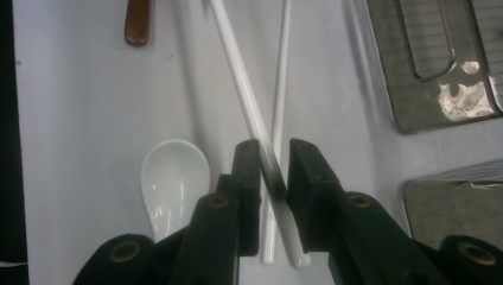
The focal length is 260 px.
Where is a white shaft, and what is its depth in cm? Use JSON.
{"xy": [269, 234], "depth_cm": 18.3}
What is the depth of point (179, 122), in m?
0.182
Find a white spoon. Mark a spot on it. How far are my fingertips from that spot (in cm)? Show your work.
Where the fingertips would meet: at (271, 157), depth ≈ 11.2 cm
White spoon: at (174, 169), depth ≈ 16.3 cm
Forward = object depth − fingertip depth = 16.3 − 11.2 = 5.1 cm
Right of the fingertips ≈ -5.7 cm
Down from the fingertips ≈ 1.0 cm
Straight-line distance = √(forward² + right² + down²) = √(5.1² + (-5.7)² + 1.0²) = 7.7 cm
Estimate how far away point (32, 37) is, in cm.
17.3
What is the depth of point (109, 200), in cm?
16.9
